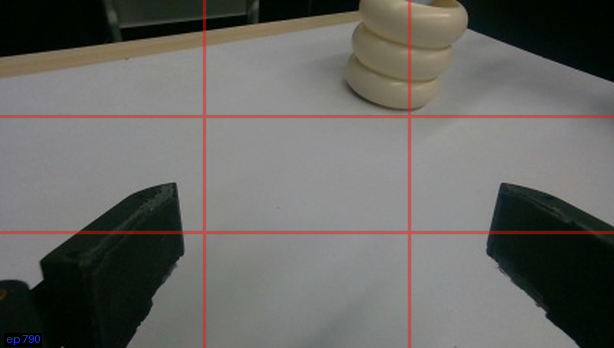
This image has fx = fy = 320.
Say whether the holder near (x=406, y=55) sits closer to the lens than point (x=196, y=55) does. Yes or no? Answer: yes
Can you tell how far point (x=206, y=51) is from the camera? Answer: 0.367 meters
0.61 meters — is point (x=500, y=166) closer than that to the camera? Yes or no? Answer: yes
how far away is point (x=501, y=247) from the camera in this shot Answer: 0.084 meters
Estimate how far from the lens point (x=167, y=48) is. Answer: 0.410 meters
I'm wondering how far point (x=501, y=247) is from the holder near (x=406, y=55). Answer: 0.244 meters
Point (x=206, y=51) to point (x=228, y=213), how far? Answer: 0.245 meters
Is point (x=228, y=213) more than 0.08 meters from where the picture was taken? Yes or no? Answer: yes
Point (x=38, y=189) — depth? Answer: 0.193 meters
